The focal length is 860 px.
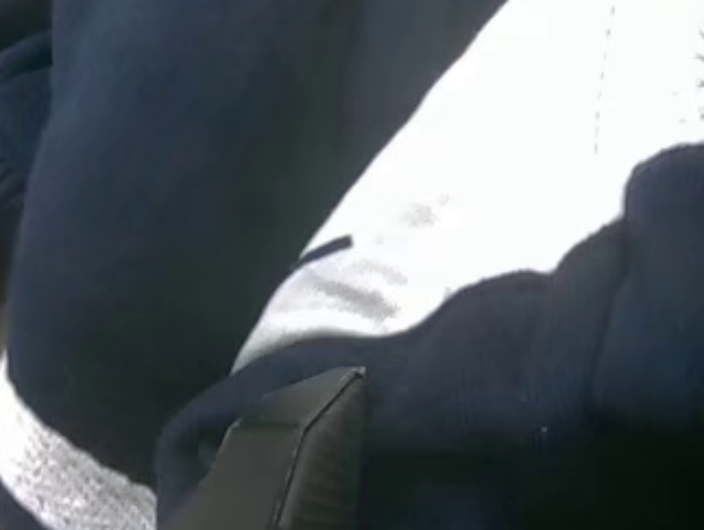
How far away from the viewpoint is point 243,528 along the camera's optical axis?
6.8cm

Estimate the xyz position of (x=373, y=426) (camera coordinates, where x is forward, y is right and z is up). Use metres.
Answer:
(0.089, 0.002, -0.017)

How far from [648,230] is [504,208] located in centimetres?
2.1

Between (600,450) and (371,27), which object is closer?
(600,450)

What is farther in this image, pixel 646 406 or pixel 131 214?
pixel 131 214

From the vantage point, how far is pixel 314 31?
0.114 metres

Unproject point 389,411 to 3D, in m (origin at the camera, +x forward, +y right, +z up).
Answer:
(0.089, 0.004, -0.015)

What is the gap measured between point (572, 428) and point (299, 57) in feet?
0.196

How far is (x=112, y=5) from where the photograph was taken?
10.9cm

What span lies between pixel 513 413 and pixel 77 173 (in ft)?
0.190

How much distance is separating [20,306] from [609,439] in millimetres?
72

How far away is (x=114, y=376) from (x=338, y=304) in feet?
0.097

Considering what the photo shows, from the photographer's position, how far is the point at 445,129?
0.338ft

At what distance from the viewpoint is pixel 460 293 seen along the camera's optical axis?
92 mm

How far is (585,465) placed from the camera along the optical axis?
0.264 feet

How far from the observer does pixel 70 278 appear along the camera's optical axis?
0.106m

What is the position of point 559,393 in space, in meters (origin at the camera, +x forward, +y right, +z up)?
(0.080, 0.020, -0.012)

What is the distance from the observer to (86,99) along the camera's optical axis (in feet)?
0.351

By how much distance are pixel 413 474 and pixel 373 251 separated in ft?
0.090

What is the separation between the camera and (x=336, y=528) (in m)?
0.080

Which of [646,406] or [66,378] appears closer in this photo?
[646,406]
